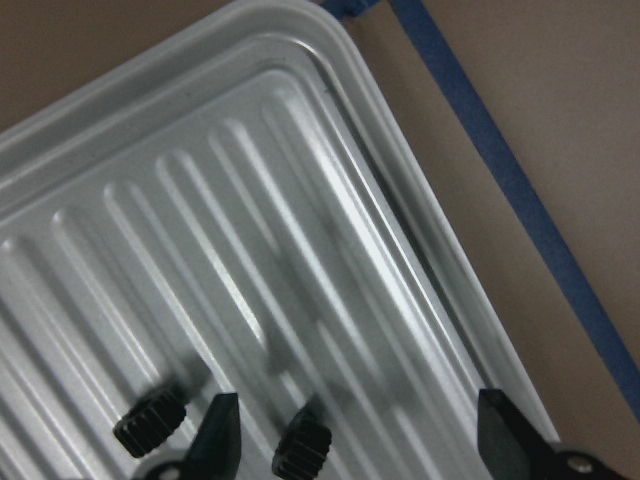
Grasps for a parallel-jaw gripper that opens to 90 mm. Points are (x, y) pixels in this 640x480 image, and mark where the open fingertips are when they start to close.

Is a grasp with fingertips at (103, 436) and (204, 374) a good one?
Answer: Yes

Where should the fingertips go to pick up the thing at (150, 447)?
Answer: [[128, 370], [187, 450]]

